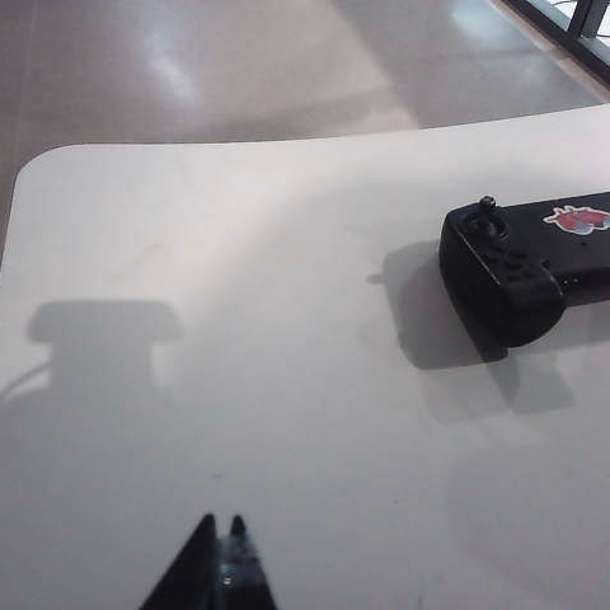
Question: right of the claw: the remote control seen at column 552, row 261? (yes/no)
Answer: Yes.

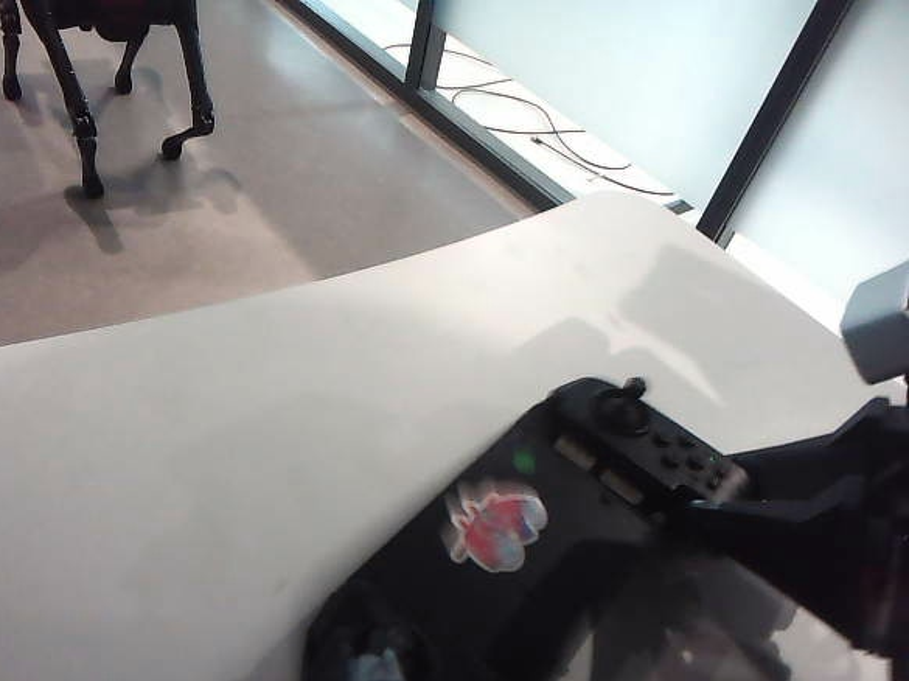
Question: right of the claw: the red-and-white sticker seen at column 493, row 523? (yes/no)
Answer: Yes.

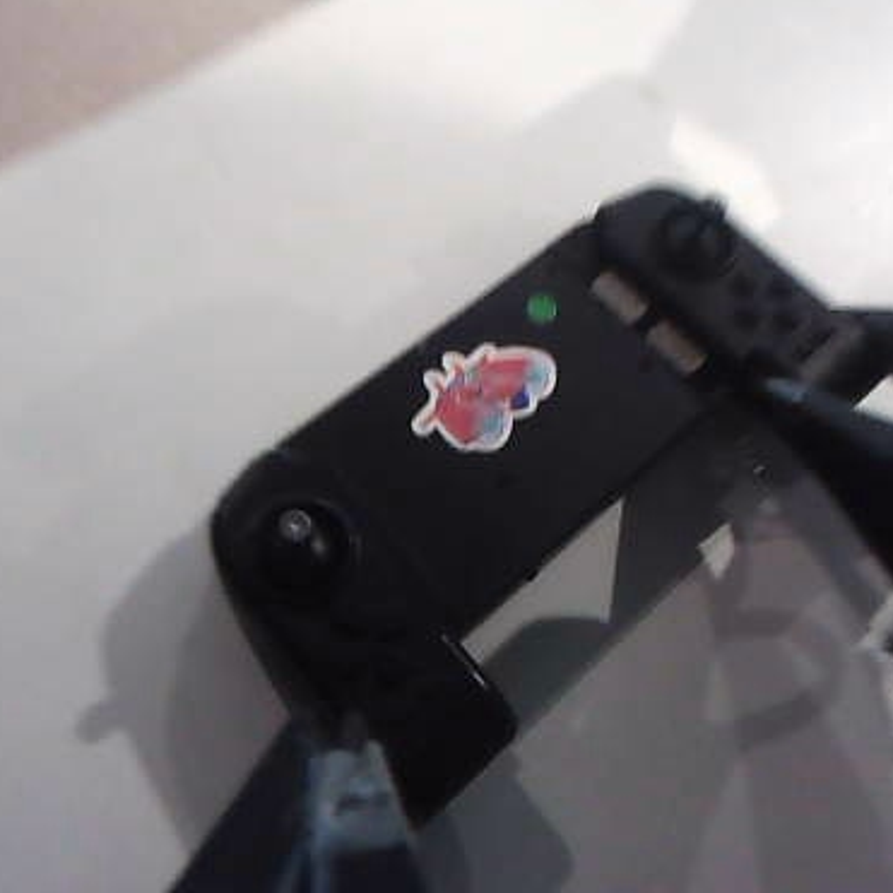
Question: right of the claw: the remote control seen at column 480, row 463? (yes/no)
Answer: Yes.

